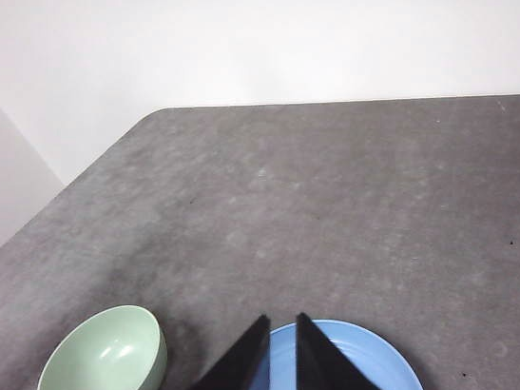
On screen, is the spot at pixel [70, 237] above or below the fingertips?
above
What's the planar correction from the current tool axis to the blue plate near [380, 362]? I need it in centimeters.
right by 8.9 cm, then down by 18.3 cm
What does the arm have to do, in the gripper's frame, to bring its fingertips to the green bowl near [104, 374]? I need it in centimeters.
left by 20.1 cm, then down by 26.2 cm, then forward by 29.1 cm
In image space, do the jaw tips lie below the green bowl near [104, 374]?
no
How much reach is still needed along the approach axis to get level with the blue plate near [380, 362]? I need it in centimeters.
about 21.1 cm
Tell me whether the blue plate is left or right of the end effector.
right
